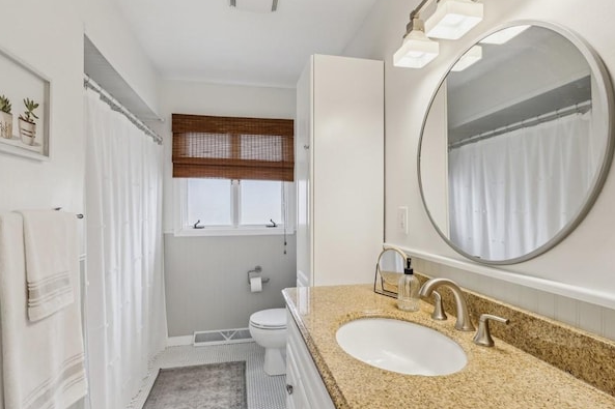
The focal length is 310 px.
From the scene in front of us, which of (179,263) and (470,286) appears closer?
(470,286)

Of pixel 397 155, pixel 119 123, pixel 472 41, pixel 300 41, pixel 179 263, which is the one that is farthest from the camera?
pixel 179 263

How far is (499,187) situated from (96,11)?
6.41ft

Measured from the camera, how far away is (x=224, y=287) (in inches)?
116

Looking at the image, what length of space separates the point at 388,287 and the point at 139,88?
2124 millimetres

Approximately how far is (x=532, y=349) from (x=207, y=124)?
2780 millimetres

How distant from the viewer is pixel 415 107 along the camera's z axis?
1.44m

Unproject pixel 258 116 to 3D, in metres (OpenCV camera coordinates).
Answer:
(-0.47, -0.85, 3.02)

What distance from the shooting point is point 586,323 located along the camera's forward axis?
2.41ft

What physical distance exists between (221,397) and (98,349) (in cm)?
90

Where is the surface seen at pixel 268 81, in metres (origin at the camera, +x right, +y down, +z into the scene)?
(-0.37, -1.15, 2.92)

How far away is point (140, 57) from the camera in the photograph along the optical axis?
224 cm

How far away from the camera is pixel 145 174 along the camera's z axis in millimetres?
2356

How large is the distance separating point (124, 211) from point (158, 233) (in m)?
0.78

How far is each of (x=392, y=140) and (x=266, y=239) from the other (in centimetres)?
176

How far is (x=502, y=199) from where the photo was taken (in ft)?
3.16

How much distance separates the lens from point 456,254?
1158mm

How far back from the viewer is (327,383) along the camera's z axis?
0.71 meters

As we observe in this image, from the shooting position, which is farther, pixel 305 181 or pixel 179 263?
pixel 179 263

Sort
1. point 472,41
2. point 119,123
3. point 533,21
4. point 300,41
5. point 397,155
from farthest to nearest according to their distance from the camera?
1. point 300,41
2. point 119,123
3. point 397,155
4. point 472,41
5. point 533,21

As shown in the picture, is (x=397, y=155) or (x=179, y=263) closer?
(x=397, y=155)

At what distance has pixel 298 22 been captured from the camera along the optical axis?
1.98 meters

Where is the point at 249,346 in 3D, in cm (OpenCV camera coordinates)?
(-54, 131, 284)
